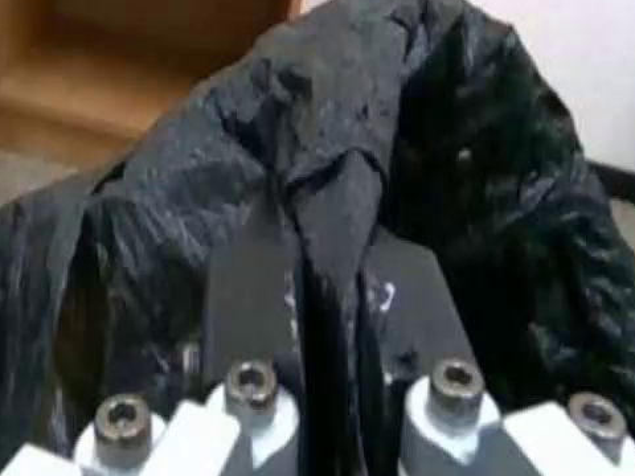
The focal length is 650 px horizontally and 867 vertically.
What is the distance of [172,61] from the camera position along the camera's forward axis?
3.481ft

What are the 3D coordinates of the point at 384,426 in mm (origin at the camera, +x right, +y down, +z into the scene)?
(10, 21, 98)

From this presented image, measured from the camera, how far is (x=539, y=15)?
1197mm

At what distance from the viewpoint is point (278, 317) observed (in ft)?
0.341

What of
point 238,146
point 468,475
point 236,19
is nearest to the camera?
point 468,475

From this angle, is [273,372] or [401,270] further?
[401,270]

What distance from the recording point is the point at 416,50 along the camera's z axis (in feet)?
0.582

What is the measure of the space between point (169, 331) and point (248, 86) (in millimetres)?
48

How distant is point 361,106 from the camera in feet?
0.469

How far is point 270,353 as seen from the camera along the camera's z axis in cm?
9.7

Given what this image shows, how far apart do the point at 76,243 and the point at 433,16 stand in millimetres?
108

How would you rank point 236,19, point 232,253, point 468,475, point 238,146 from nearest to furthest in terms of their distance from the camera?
point 468,475
point 232,253
point 238,146
point 236,19

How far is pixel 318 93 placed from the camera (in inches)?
5.69

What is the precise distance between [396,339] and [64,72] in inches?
37.09

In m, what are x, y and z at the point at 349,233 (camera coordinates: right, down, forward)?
(0.006, -0.001, 0.122)

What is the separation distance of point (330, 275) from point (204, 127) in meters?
0.048

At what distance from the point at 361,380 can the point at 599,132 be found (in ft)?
4.287

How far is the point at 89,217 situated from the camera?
0.449 feet

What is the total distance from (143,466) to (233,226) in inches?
2.48

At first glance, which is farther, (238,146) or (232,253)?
(238,146)

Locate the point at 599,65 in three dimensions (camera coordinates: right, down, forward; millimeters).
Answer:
(515, -239, 1241)

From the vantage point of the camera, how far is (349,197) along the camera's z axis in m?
0.127
